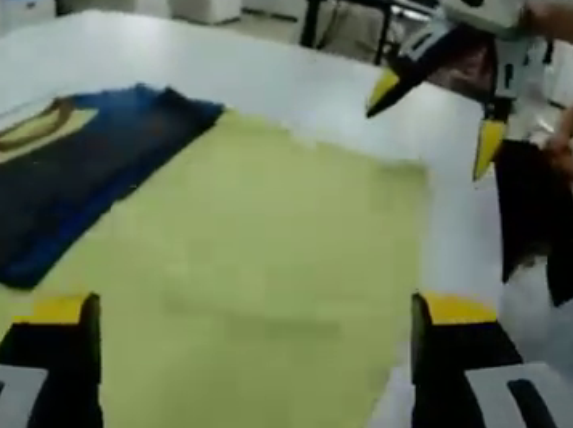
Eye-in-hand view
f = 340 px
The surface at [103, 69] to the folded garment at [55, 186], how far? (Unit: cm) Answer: About 31.8 cm
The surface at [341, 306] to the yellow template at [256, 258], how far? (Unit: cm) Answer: About 6.6 cm
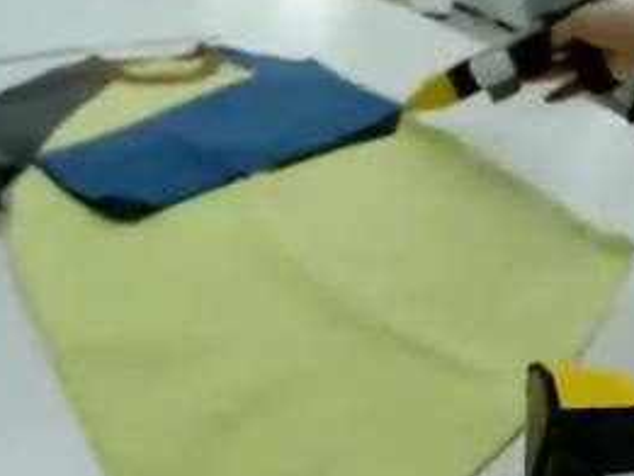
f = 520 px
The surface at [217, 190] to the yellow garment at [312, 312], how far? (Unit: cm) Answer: About 10.9 cm
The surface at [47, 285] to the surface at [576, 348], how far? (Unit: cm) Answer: About 29.0 cm
